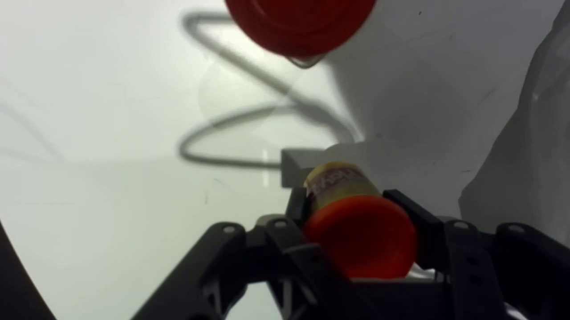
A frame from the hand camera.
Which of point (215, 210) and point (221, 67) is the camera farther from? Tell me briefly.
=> Of point (215, 210) and point (221, 67), the one farther from the camera is point (215, 210).
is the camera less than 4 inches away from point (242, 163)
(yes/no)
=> No.
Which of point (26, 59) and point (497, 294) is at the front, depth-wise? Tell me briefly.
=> Looking at point (26, 59) and point (497, 294), the camera sits closer to point (497, 294).
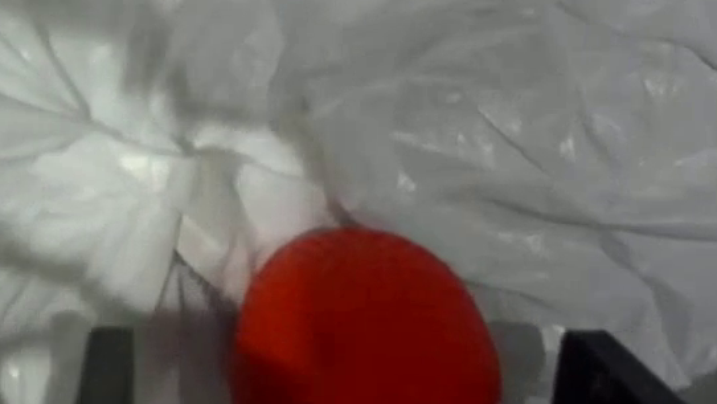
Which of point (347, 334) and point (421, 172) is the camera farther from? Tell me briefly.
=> Of point (347, 334) and point (421, 172), the one farther from the camera is point (421, 172).
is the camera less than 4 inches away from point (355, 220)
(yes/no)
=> No.
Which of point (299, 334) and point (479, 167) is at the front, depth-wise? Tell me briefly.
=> Looking at point (299, 334) and point (479, 167), the camera sits closer to point (299, 334).
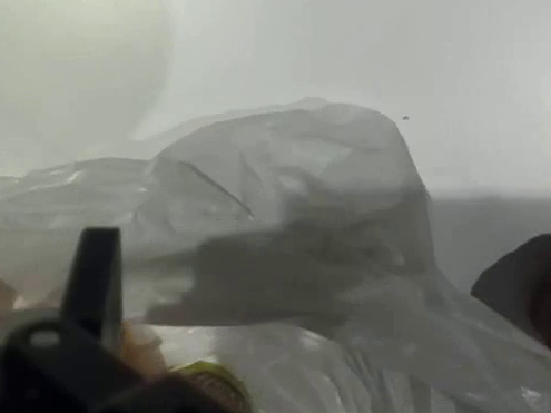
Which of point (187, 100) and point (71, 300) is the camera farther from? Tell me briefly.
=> Of point (187, 100) and point (71, 300), the one farther from the camera is point (187, 100).
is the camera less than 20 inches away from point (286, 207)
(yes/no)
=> Yes.
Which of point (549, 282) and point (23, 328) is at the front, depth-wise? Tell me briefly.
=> Looking at point (549, 282) and point (23, 328), the camera sits closer to point (23, 328).
